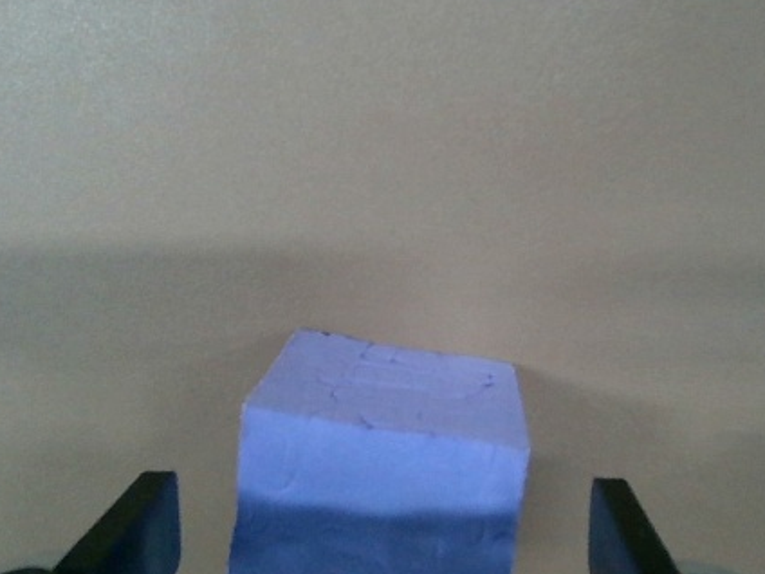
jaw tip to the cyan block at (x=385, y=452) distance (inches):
1.4
